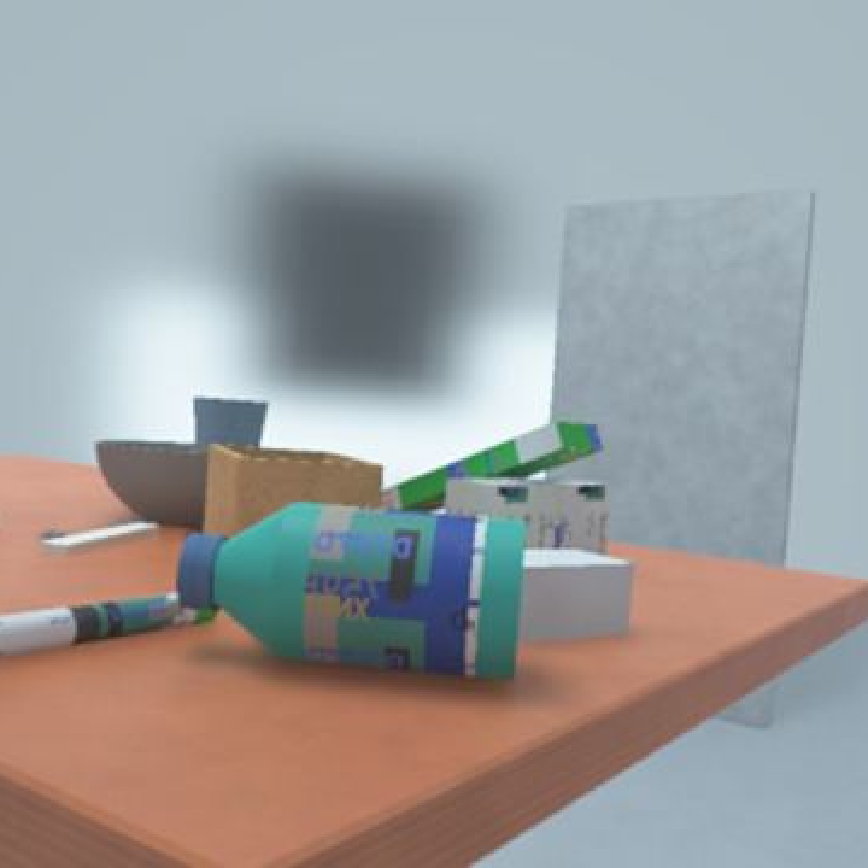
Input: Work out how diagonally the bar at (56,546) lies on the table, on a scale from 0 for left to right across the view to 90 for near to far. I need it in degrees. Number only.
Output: 79
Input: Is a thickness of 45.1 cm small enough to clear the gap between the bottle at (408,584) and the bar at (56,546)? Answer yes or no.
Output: no
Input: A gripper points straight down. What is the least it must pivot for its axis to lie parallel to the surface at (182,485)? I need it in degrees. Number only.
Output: 27
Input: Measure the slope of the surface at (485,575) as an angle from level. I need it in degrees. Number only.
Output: 65
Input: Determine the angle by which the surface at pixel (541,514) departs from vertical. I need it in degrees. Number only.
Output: 0
